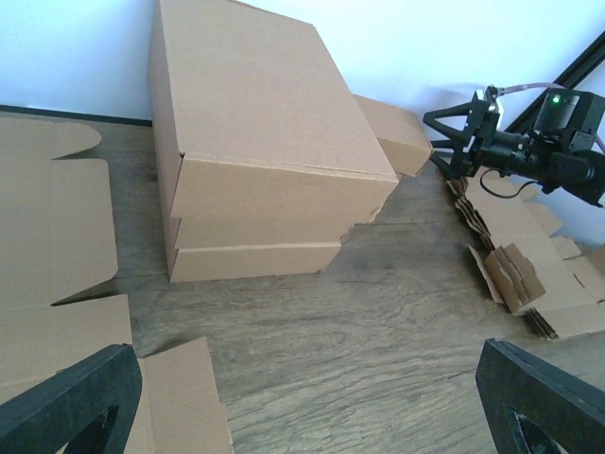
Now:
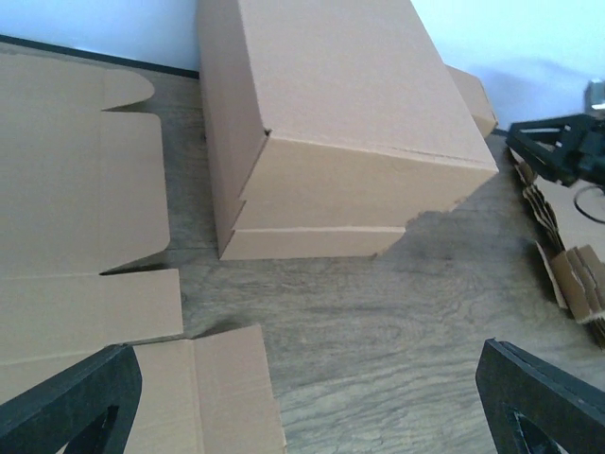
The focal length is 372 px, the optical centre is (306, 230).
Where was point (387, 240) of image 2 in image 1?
[326, 255]
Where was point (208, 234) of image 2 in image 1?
[157, 262]
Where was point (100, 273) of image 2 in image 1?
[51, 304]
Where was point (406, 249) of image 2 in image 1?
[348, 262]
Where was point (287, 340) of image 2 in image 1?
[236, 353]
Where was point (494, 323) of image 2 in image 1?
[436, 322]
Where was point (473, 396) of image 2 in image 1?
[419, 390]
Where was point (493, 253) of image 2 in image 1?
[432, 259]
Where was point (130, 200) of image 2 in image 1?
[80, 236]
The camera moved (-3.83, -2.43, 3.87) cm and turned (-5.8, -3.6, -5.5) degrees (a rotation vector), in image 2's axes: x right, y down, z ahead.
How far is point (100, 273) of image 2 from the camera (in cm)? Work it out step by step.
Same point in image 1: (51, 304)
Lens distortion: small
Without the rotation = (51, 304) rotated by (5.8, 3.6, 5.5) degrees = (83, 241)
Parallax in y = 241 - 273 = -32 px
Pixels from centre = 241 - 230 = 11 px
Depth = (focal length * move down - pixels from centre * move ahead) / parallax = (372 * (-2.43) - 11 * 3.87) / (-32) = (-903.96 - 42.57) / (-32) = -946.53 / (-32) = 29.6 cm
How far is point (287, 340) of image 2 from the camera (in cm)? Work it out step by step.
Same point in image 1: (236, 353)
Lens distortion: small
Without the rotation = (236, 353) rotated by (5.8, 3.6, 5.5) degrees = (252, 306)
Parallax in x = 252 - 287 = -35 px
Pixels from centre = 252 - 306 = -54 px
Depth = (focal length * move right - pixels from centre * move ahead) / parallax = (372 * (-3.83) - (-54) * 3.87) / (-35) = (-1424.76 - (-208.98)) / (-35) = -1215.78 / (-35) = 34.7 cm
